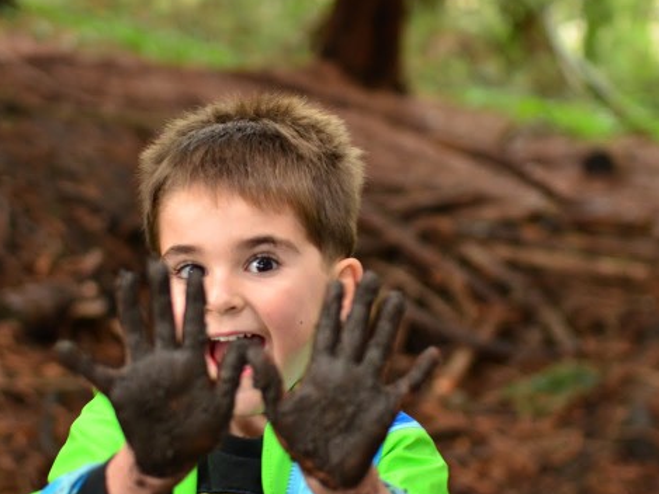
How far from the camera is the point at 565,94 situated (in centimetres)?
1462

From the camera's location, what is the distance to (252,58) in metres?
13.1

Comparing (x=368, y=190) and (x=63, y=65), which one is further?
(x=63, y=65)

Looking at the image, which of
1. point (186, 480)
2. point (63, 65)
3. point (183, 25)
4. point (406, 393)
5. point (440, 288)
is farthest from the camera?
point (183, 25)

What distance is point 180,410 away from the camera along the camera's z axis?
4.33 ft

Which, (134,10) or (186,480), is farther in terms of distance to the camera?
(134,10)

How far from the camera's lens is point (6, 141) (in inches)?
224

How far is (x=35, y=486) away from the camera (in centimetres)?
367

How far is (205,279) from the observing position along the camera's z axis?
164cm

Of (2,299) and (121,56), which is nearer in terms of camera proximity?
(2,299)

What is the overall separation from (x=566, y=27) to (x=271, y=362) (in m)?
23.3

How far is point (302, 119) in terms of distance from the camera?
1898 mm

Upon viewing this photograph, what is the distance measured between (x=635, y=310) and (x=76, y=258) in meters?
3.27

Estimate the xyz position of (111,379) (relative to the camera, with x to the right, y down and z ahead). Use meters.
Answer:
(-0.31, 0.19, 1.32)

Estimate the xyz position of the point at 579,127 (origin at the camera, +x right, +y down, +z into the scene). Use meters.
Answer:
(2.91, -1.39, 11.13)

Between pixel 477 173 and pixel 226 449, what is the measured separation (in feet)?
20.7

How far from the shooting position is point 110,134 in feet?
20.8

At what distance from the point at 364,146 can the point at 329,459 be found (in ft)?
21.2

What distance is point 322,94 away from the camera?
9080 mm

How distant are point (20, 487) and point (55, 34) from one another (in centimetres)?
794

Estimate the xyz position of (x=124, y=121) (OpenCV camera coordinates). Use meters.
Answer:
(-1.44, -0.88, 6.55)

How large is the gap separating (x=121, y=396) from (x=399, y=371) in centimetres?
382

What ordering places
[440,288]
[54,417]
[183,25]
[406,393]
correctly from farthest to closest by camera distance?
1. [183,25]
2. [440,288]
3. [54,417]
4. [406,393]
